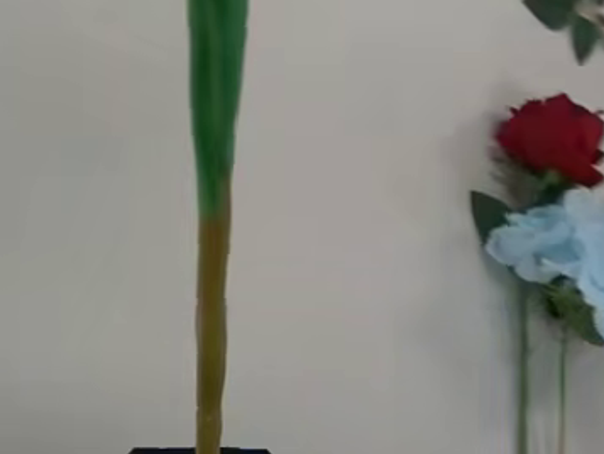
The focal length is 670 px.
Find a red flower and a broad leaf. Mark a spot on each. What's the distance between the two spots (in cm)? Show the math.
Red flower: pixel (572, 141), depth ≈ 51.5 cm
Broad leaf: pixel (488, 215), depth ≈ 51.9 cm
Difference in the image plane ≈ 8.7 cm
Depth difference = 51.9 - 51.5 = 0.4 cm
Distance = √(difference in the image plane² + depth difference²) = √(8.7² + 0.4²) = 8.7 cm
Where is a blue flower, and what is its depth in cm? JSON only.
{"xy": [581, 239], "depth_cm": 46.5}
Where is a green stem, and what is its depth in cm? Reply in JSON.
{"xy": [523, 295], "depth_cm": 53.3}
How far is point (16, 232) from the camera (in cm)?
33.2
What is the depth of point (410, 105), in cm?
51.4
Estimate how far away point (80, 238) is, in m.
0.349
